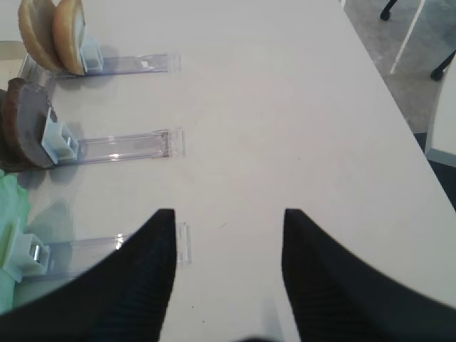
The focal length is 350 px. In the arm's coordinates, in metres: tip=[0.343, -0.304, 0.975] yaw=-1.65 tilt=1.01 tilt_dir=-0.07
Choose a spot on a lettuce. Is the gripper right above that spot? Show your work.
Lettuce: pixel (11, 207)
Going straight down, the gripper lands at: (231, 339)
Offset right in the image ≈ -0.182 m
Offset up in the image ≈ 0.088 m
Image right, in the arm's axes = (cos(yaw), sin(yaw)) = (cos(-1.65), sin(-1.65)) = (-0.079, -0.997)
Image up, in the arm's axes = (-sin(yaw), cos(yaw)) = (0.997, -0.079)
Move = offset right · image right + offset up · image up = -0.182 · (-0.079, -0.997) + 0.088 · (0.997, -0.079) = (0.102, 0.175) m
New position = tip + move = (0.343, -0.304) + (0.102, 0.175) = (0.445, -0.129) m
Distance to move = √(0.102² + 0.175²) = 0.203 m
Lined up (within 0.02 m)? 0.203 ≥ 0.02, so no
